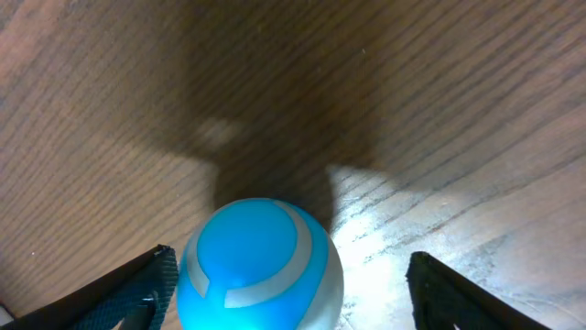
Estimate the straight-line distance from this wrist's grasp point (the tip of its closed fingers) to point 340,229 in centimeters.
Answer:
4.4

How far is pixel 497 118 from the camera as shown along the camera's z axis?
10.9 cm

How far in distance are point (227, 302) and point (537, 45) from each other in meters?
0.130

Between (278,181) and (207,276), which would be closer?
(207,276)

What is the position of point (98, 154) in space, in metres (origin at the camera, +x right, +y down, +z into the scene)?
(-0.091, -0.004, 0.140)

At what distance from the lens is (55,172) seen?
5.77 inches

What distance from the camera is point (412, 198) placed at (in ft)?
0.403

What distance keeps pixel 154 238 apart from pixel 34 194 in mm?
68

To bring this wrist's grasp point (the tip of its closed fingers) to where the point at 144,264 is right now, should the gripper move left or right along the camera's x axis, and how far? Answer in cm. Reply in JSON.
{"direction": "left", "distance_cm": 4.0}

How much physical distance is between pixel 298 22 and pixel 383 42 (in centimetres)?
3.2

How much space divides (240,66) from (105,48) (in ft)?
0.195

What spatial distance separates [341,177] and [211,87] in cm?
6.6

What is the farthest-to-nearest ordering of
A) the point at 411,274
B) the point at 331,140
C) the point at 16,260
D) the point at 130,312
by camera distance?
1. the point at 16,260
2. the point at 331,140
3. the point at 411,274
4. the point at 130,312

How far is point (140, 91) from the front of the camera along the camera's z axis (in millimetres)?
128

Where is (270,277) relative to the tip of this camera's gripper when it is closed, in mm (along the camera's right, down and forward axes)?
(-5, -3, -12)

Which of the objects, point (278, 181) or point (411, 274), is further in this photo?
point (278, 181)

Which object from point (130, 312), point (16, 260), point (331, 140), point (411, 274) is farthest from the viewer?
point (16, 260)

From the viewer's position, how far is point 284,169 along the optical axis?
12.8 cm

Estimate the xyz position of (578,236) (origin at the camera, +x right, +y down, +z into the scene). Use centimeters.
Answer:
(11.4, 2.9, 11.7)

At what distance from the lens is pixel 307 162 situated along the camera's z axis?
0.125 m

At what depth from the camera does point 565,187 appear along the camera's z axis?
0.369 ft

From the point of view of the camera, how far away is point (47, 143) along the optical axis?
0.467 feet

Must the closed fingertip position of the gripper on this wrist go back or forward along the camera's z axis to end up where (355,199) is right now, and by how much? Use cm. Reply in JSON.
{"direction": "forward", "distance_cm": 3.2}

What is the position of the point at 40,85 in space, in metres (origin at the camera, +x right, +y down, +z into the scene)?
(-0.114, -0.036, 0.134)

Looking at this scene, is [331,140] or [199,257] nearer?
[199,257]

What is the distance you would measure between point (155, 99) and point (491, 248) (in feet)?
0.513

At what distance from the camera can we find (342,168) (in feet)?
0.406
